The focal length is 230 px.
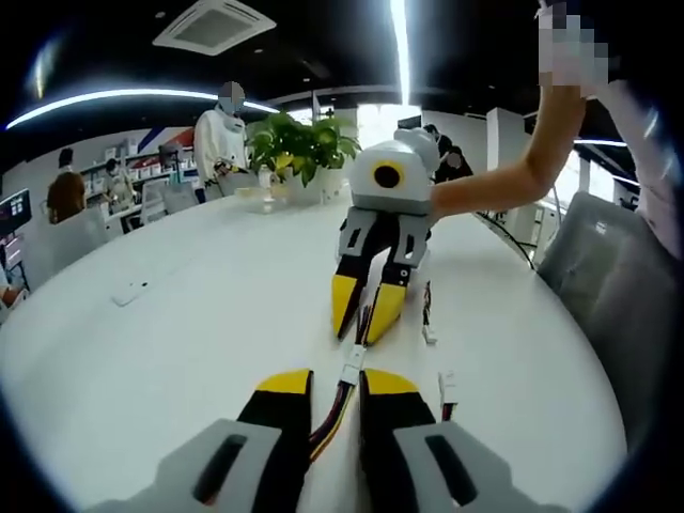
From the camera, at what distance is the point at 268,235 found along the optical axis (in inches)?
16.74

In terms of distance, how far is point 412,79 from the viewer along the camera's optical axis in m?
3.220

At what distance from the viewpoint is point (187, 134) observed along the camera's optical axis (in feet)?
13.606

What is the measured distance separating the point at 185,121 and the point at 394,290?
21.737 ft

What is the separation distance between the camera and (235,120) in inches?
47.34

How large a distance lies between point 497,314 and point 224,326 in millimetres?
274

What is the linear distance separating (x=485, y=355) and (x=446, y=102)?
5.720 m

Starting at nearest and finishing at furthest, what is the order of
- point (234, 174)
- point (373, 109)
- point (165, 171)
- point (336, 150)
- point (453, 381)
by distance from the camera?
1. point (453, 381)
2. point (336, 150)
3. point (234, 174)
4. point (165, 171)
5. point (373, 109)

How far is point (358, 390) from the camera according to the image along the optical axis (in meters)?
0.132

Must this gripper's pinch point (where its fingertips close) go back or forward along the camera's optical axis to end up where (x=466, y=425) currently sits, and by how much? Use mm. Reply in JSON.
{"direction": "back", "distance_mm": 28}

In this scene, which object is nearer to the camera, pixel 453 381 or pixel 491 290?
pixel 453 381

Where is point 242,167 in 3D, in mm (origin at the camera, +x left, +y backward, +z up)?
(606, -1199, 595)

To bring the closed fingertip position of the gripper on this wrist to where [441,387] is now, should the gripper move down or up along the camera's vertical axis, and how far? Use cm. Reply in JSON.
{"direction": "down", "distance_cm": 3.5}

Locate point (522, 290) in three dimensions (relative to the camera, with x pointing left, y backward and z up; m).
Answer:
(-0.245, -0.231, -0.035)

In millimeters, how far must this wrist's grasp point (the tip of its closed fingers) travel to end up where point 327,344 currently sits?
51

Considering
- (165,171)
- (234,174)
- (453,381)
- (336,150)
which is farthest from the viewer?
(165,171)

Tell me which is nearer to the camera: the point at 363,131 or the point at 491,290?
the point at 491,290

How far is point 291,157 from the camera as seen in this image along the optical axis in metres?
0.563

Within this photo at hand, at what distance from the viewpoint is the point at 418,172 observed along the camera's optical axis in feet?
0.577

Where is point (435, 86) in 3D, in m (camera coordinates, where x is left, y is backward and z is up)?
(-1.948, -3.249, 3.671)

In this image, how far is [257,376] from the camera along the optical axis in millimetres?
139

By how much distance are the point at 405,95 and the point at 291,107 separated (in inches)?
115.80

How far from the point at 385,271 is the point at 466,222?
0.486 m

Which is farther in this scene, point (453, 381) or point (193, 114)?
point (193, 114)

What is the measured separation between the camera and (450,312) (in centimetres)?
20.4

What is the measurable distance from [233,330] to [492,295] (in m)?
0.283

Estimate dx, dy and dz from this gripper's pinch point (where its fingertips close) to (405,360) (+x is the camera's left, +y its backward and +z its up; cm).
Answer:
(-5.1, -3.0, -2.2)
